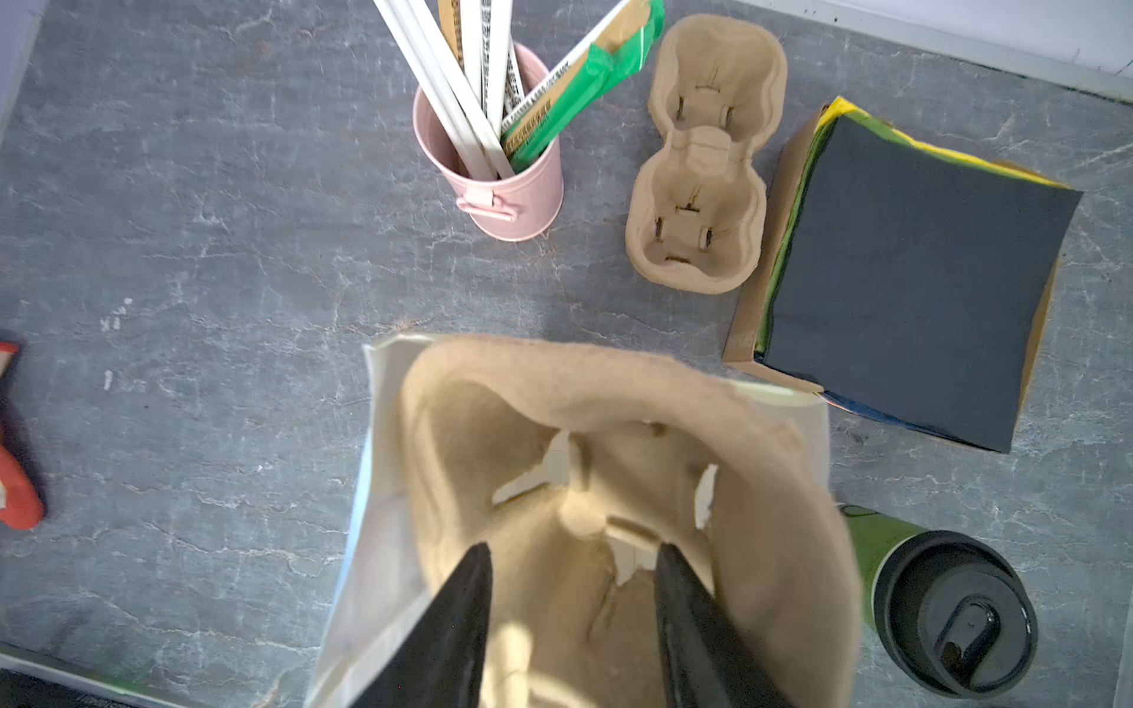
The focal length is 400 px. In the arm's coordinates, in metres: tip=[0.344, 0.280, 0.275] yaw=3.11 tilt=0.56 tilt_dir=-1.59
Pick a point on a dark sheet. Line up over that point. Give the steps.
Dark sheet: pixel (926, 242)
Spot straight below the gripper: (572, 429)
Gap right in the picture ≈ 0.285 m
Gap up in the picture ≈ 0.142 m
Picture right, in the arm's axes = (cos(yaw), sin(yaw)) = (cos(3.11), sin(3.11)) = (-1.000, 0.032)
Picture up, in the arm's axes = (-sin(yaw), cos(yaw)) = (-0.032, -1.000)
Move = gap right * picture right + gap up * picture up = 0.285 * (-1.000, 0.032) + 0.142 * (-0.032, -1.000) = (-0.290, -0.133) m
Target = tip + move = (0.344, 0.280) + (-0.290, -0.133) = (0.054, 0.147) m
Length of the move = sqrt((-0.290)^2 + (-0.133)^2) = 0.319 m
Lined up to begin with (within 0.02 m)? 0.319 >= 0.02, so no
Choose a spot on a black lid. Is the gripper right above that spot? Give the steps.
Black lid: pixel (958, 618)
Spot straight below the gripper: (572, 429)
Gap right in the picture ≈ 0.225 m
Gap up in the picture ≈ -0.090 m
Picture right, in the arm's axes = (cos(yaw), sin(yaw)) = (cos(3.11), sin(3.11)) = (-1.000, 0.032)
Picture up, in the arm's axes = (-sin(yaw), cos(yaw)) = (-0.032, -1.000)
Move = gap right * picture right + gap up * picture up = 0.225 * (-1.000, 0.032) + (-0.090) * (-0.032, -1.000) = (-0.222, 0.097) m
Target = tip + move = (0.344, 0.280) + (-0.222, 0.097) = (0.122, 0.377) m
Length of the move = sqrt((-0.222)^2 + 0.097^2) = 0.242 m
Lined up (within 0.02 m)? 0.242 >= 0.02, so no
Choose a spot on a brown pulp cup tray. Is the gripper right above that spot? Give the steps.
Brown pulp cup tray: pixel (698, 205)
Spot straight below the gripper: (572, 429)
Gap right in the picture ≈ 0.112 m
Gap up in the picture ≈ 0.185 m
Picture right, in the arm's axes = (cos(yaw), sin(yaw)) = (cos(3.11), sin(3.11)) = (-1.000, 0.032)
Picture up, in the arm's axes = (-sin(yaw), cos(yaw)) = (-0.032, -1.000)
Move = gap right * picture right + gap up * picture up = 0.112 * (-1.000, 0.032) + 0.185 * (-0.032, -1.000) = (-0.118, -0.181) m
Target = tip + move = (0.344, 0.280) + (-0.118, -0.181) = (0.226, 0.099) m
Length of the move = sqrt((-0.118)^2 + (-0.181)^2) = 0.216 m
Lined up (within 0.02 m)? 0.216 >= 0.02, so no
